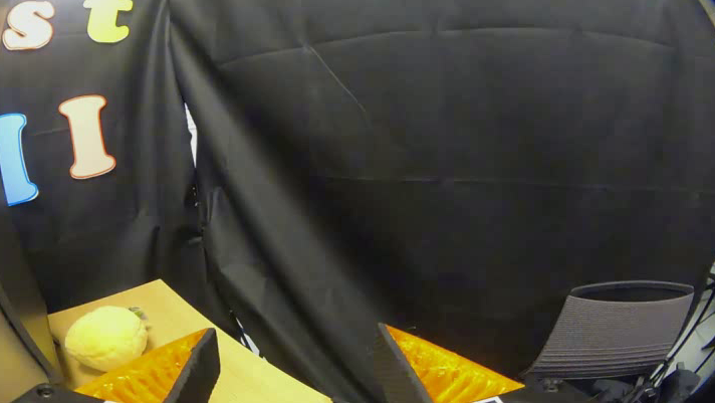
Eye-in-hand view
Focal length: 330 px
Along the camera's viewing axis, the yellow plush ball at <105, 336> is 384 millimeters out.
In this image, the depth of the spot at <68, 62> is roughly 571 millimeters.
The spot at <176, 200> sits 943 millimeters from the camera.
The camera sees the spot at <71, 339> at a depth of 346 millimeters.
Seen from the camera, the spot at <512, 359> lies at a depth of 620 millimeters.
